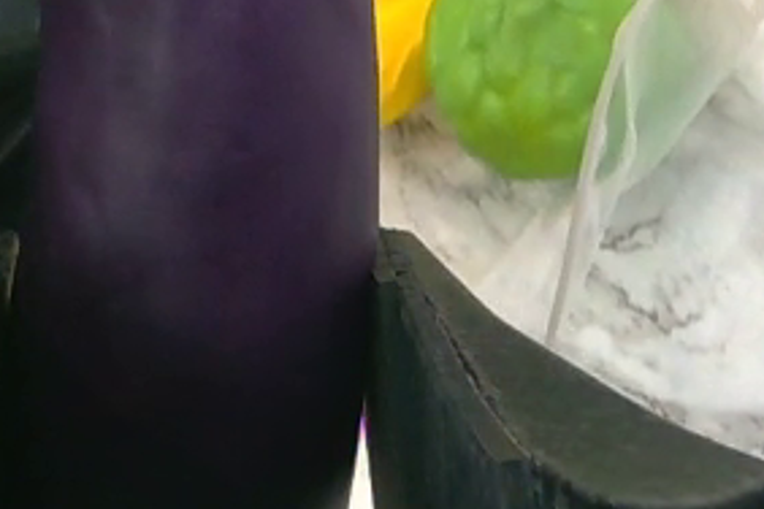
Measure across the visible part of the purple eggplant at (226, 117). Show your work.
Actual size ≈ 3.7 cm
Endpoints: (39, 107), (375, 125)
Size in pixels = √((375 − 39)² + (125 − 107)²) = 336 px
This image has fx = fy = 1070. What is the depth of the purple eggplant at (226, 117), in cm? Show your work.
Depth = focal length × actual size ÷ size in pixels = 1070 × 3.7 ÷ 336 = 11.8 cm
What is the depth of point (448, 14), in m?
0.32
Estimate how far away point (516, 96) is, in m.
0.29
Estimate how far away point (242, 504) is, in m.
0.12
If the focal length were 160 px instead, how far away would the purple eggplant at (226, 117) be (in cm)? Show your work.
Depth = focal length × actual size ÷ size in pixels = 160 × 3.7 ÷ 336 = 1.8 cm
